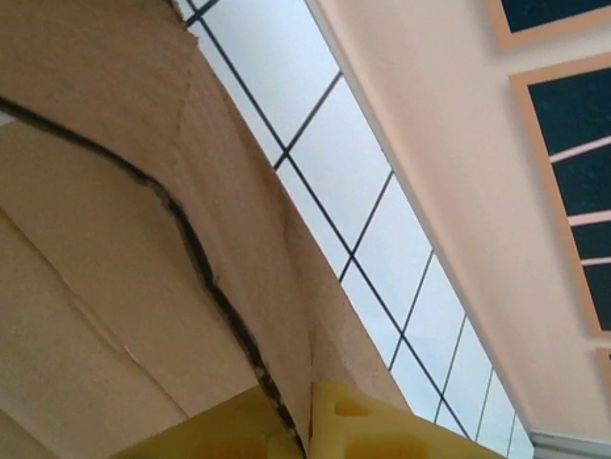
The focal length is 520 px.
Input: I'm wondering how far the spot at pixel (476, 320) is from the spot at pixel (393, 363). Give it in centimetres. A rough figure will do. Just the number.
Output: 19
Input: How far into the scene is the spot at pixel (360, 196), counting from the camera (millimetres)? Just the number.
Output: 406
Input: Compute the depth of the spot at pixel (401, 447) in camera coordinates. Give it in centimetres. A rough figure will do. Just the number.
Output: 7
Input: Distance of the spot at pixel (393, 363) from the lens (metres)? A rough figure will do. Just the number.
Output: 0.43
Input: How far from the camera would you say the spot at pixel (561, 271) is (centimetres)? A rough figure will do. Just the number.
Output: 51
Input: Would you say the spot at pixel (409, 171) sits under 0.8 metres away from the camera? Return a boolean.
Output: True
